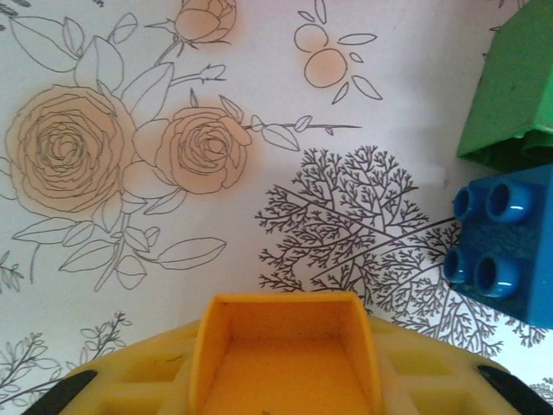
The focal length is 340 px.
point 237,22 depth:
100 mm
point 69,287 camera depth:
100 mm
point 130,133 depth (from camera):
100 mm
depth at point 511,28:
88 mm
distance camera to point 162,59:
101 mm
point 371,169–point 511,28 distance:
51 mm
depth of point 371,169:
97 mm
